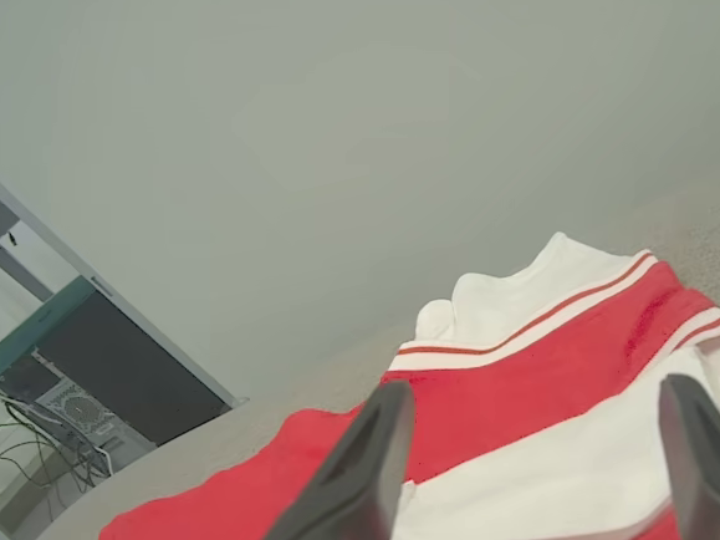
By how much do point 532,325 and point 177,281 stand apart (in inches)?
29.29

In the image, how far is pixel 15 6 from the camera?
80.5cm

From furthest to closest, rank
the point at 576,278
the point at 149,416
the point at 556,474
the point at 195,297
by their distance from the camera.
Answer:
the point at 149,416 → the point at 195,297 → the point at 576,278 → the point at 556,474

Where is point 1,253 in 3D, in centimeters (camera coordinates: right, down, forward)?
(-96.6, -3.3, 201.2)

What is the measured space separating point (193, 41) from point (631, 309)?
637 millimetres

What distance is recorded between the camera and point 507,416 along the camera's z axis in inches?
9.73

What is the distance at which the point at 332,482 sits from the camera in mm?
85

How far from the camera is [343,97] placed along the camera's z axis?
2.379ft

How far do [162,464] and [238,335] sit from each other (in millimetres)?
427

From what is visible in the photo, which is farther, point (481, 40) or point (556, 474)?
point (481, 40)

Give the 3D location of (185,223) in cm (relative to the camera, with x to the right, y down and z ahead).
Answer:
(-21.7, -5.6, 89.5)

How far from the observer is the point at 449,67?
66.6cm

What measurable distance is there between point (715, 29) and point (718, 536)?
2.043 feet

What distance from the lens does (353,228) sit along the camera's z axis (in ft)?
2.664

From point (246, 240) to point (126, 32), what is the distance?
0.851 feet

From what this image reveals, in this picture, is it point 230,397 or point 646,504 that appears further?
point 230,397

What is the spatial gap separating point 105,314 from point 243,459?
1.596m

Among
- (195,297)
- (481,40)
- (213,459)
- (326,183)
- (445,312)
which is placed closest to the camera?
(445,312)

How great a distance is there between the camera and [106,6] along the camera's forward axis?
2.517ft

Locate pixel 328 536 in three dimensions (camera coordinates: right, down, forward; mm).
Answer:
(-4, 33, 76)

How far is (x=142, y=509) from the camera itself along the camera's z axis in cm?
46.2

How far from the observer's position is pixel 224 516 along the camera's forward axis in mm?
363
